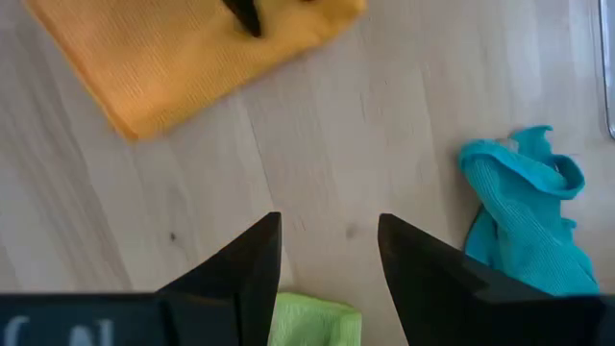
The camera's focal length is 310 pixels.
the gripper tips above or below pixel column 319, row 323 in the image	Above.
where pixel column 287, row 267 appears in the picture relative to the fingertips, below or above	Below.
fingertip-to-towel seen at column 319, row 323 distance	12.7 cm.
